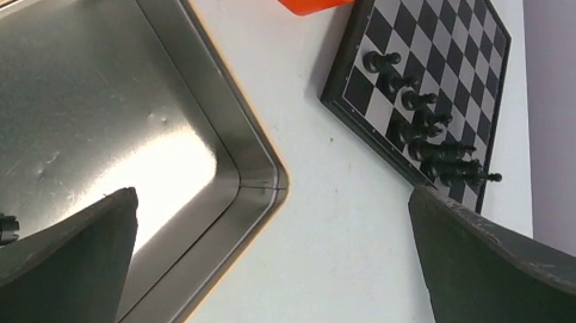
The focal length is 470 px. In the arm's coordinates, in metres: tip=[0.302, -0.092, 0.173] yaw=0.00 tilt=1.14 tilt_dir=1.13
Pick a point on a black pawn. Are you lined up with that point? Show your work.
Black pawn: at (376, 61)
Spot straight below the gripper: (84, 180)
Offset right in the image ≈ 0.250 m
Offset up in the image ≈ 0.103 m
Image right, in the arm's axes = (cos(yaw), sin(yaw)) = (cos(0.00), sin(0.00)) = (1.000, 0.000)
Image up, in the arm's axes = (-sin(yaw), cos(yaw)) = (0.000, 1.000)
Move = offset right × image right + offset up × image up = 0.250 × (1.000, 0.000) + 0.103 × (0.000, 1.000) = (0.250, 0.103) m
Goal = tip + move = (0.302, -0.092) + (0.250, 0.103) = (0.552, 0.011) m
Length of the move = √(0.250² + 0.103²) = 0.270 m
Lined up (within 0.02 m)? 0.270 ≥ 0.02, so no
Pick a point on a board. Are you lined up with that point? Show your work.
Board: at (426, 10)
Spot straight below the gripper: (84, 180)
Offset right in the image ≈ 0.363 m
Offset up in the image ≈ 0.181 m
Image right, in the arm's axes = (cos(yaw), sin(yaw)) = (cos(0.00), sin(0.00)) = (1.000, 0.000)
Image up, in the arm's axes = (-sin(yaw), cos(yaw)) = (0.000, 1.000)
Move = offset right × image right + offset up × image up = 0.363 × (1.000, 0.000) + 0.181 × (0.000, 1.000) = (0.363, 0.181) m
Goal = tip + move = (0.302, -0.092) + (0.363, 0.181) = (0.665, 0.089) m
Length of the move = √(0.363² + 0.181²) = 0.406 m
Lined up (within 0.02 m)? 0.406 ≥ 0.02, so no
